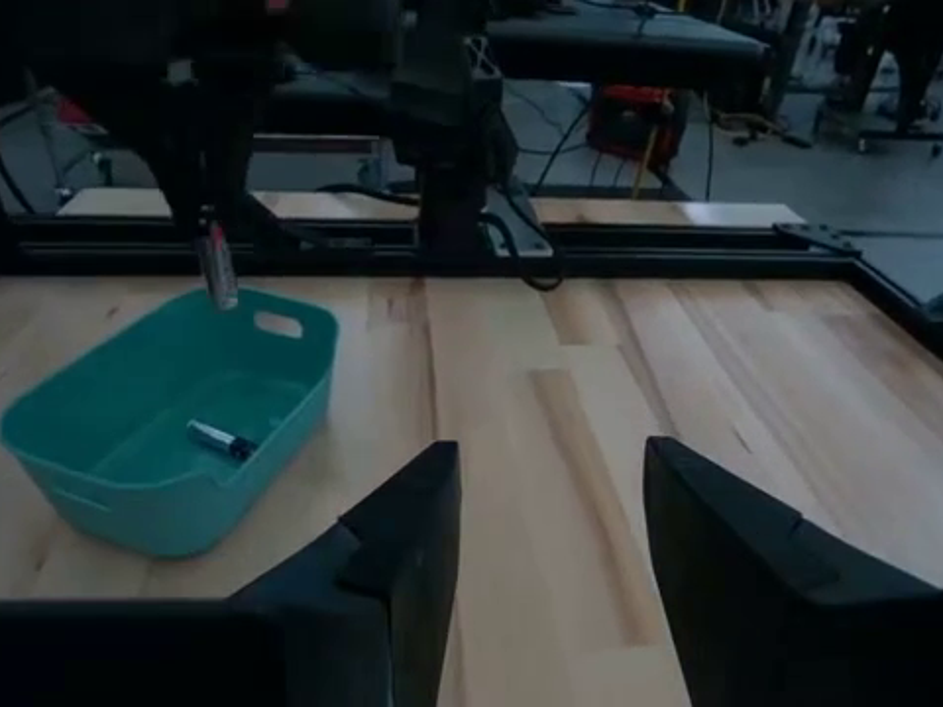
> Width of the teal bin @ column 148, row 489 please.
about 6.3 inches
